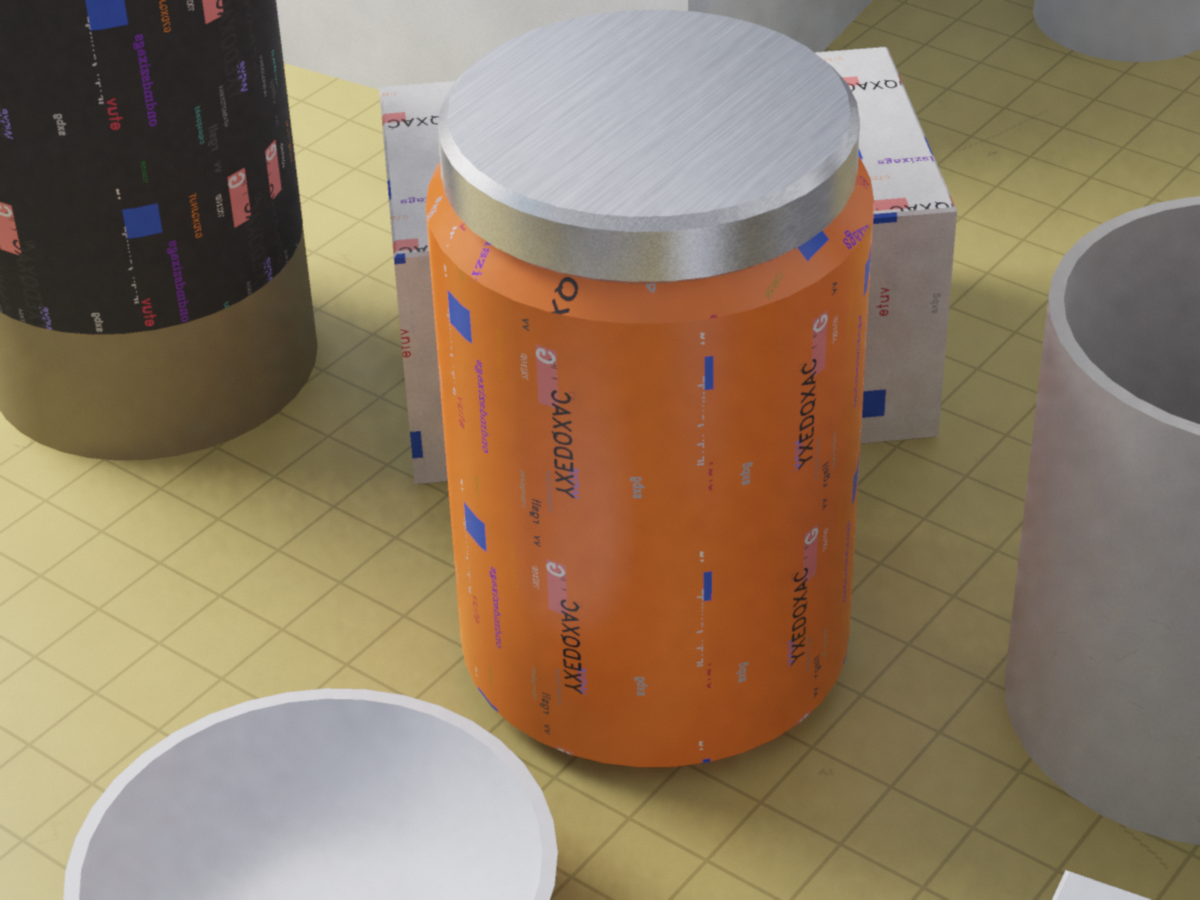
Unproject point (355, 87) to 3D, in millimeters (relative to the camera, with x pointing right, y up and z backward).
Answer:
(-78, 115, -759)

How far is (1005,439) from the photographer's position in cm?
61.2

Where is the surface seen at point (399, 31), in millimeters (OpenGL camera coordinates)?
(-62, 130, -739)

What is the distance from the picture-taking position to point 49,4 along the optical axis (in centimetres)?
53.2

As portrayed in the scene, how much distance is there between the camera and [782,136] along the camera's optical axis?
45.5 centimetres

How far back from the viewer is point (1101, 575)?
47.6 centimetres

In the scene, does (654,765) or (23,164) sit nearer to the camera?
(654,765)

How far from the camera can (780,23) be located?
732 mm

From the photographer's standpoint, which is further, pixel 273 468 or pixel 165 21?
pixel 273 468

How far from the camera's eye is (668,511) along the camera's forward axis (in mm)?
471

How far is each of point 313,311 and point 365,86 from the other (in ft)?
0.461

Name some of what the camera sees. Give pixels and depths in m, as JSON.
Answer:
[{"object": "jar", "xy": [652, 379], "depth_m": 0.451}]

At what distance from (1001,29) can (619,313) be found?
375mm

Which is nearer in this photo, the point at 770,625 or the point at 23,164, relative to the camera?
the point at 770,625

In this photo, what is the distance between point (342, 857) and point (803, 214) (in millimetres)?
168

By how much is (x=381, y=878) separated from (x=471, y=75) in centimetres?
16.6

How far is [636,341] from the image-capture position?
44.5cm

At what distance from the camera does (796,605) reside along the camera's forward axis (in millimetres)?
502
